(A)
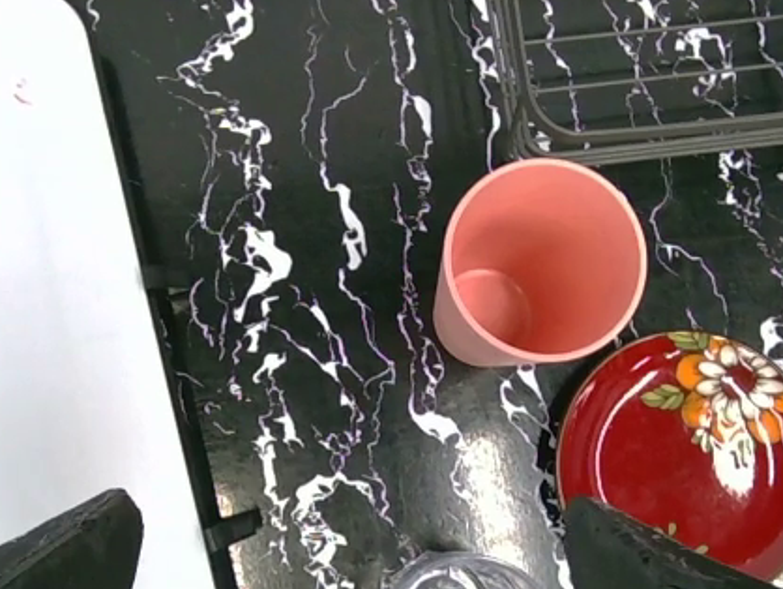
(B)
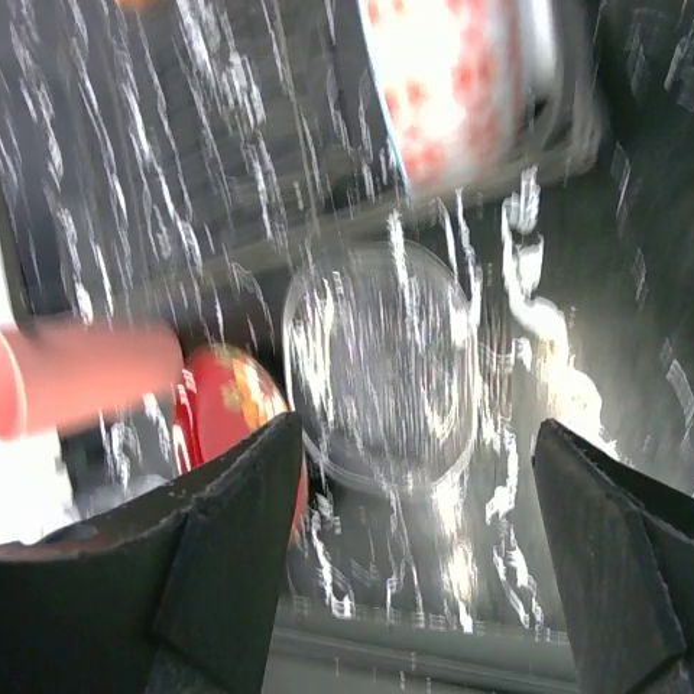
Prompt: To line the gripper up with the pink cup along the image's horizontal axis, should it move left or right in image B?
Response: left

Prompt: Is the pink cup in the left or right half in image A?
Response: right

